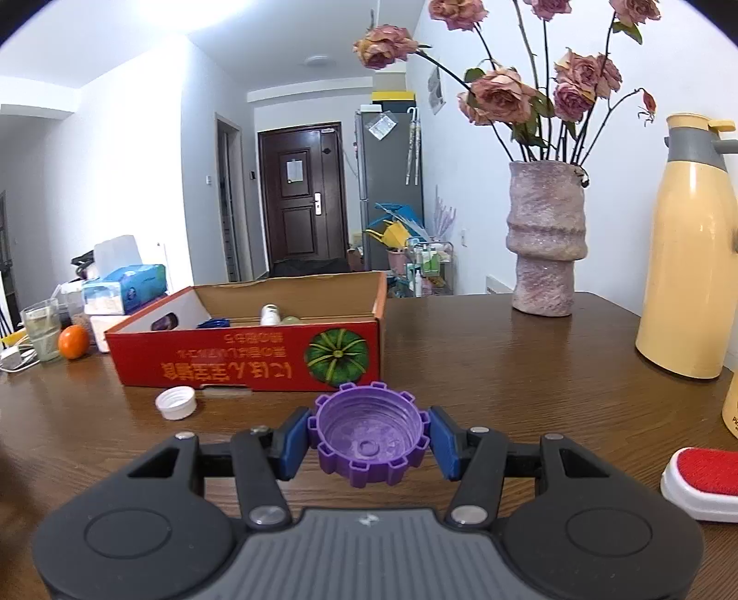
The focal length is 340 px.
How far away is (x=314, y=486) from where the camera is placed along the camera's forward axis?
0.211 metres

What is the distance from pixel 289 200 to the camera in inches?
173.39

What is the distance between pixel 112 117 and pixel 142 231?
1212 millimetres

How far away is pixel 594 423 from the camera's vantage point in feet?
0.787

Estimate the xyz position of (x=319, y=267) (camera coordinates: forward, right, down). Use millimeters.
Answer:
(1749, -264, -344)

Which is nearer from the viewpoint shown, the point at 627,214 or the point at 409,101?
the point at 627,214

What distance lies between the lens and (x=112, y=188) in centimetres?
218.6

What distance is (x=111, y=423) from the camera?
271 millimetres

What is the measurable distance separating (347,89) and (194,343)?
4.748 meters

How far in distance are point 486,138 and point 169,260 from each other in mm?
2510

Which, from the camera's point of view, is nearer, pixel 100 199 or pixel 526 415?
pixel 526 415

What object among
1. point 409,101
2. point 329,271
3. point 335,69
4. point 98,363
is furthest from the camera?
point 335,69

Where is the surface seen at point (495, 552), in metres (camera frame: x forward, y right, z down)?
(0.045, 0.020, 0.036)

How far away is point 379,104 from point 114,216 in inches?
102.33

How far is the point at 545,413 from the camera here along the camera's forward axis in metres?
0.264

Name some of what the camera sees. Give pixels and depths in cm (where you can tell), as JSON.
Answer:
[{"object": "white bottle cap", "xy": [176, 403], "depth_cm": 28.2}, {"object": "red-topped brush", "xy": [706, 480]}, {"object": "cream thermos", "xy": [692, 259]}, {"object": "purple notched bottle cap", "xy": [369, 436], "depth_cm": 13.2}]

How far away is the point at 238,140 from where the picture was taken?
3.483 m

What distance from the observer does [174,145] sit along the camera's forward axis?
7.022ft
